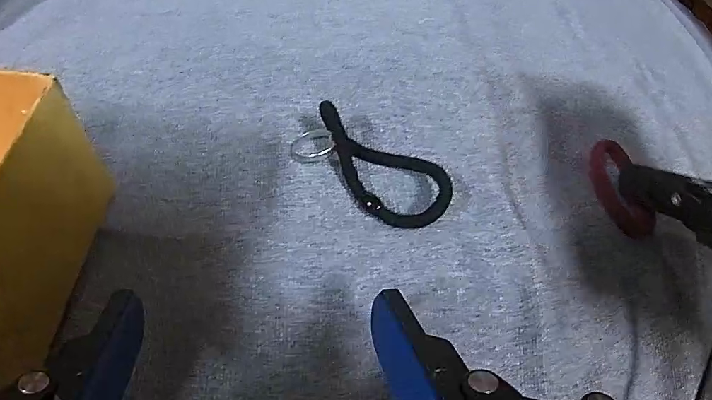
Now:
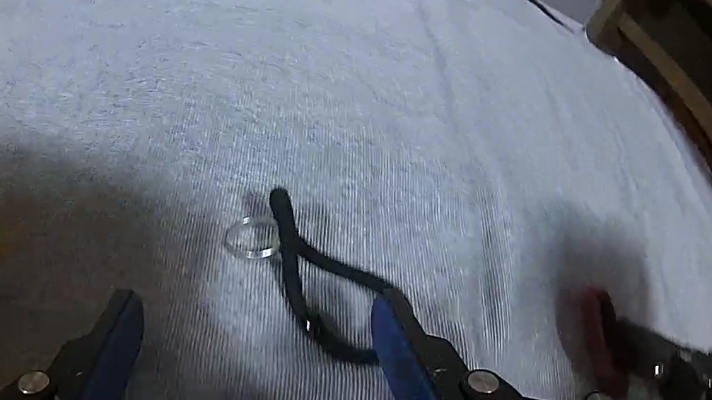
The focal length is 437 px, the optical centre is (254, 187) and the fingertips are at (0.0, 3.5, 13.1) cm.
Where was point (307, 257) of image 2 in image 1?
[359, 156]
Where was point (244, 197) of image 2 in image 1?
[301, 119]
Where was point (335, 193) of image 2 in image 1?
[373, 105]
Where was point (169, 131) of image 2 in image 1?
[230, 83]
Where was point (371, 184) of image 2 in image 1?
[401, 94]
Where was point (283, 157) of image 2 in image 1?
[326, 84]
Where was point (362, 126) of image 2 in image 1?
[387, 52]
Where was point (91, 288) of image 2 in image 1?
[189, 211]
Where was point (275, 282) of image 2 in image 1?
[336, 176]
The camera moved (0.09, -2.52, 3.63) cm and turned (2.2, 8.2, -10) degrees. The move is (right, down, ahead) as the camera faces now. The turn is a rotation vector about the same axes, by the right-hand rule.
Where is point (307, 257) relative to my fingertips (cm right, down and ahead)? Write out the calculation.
Same point in image 1: (359, 156)
Lens distortion: small
Without the rotation = (359, 156) rotated by (-2.2, -8.2, 10) degrees = (297, 186)
Disparity in y = 186 - 257 = -71 px
Pixels from centre = 186 - 187 = -1 px
Depth = (focal length · move down - pixels from centre · move ahead) / disparity = (437 · (-2.52) - (-1) · 3.63) / (-71) = (-1101.24 - (-3.63)) / (-71) = -1097.61 / (-71) = 15.5 cm
Right of the camera = (x - centre x) · depth / focal length = (307 - 254) · 15.5 / 437 = 1.9 cm
Down from the camera = (y - centre y) · depth / focal length = (257 - 187) · 15.5 / 437 = 2.5 cm
From the fingertips = (right, down, depth) - fingertips = (1.9, 2.5, 15.5) - (0.0, 3.5, 13.1) = (1.9, -1.0, 2.4) cm
Between the fingers? no
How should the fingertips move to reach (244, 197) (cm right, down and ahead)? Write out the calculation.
Same point in image 1: (301, 119)
Lens distortion: small
Without the rotation = (301, 119) rotated by (-2.2, -8.2, 10) degrees = (248, 140)
Disparity in y = 140 - 197 = -57 px
Pixels from centre = 140 - 187 = -47 px
Depth = (focal length · move down - pixels from centre · move ahead) / disparity = (437 · (-2.52) - (-47) · 3.63) / (-57) = (-1101.24 - (-170.61)) / (-57) = -930.63 / (-57) = 16.3 cm
Right of the camera = (x - centre x) · depth / focal length = (244 - 254) · 16.3 / 437 = -0.4 cm
Down from the camera = (y - centre y) · depth / focal length = (197 - 187) · 16.3 / 437 = 0.4 cm
From the fingertips = (right, down, depth) - fingertips = (-0.4, 0.4, 16.3) - (0.0, 3.5, 13.1) = (-0.4, -3.1, 3.2) cm
Between the fingers? no
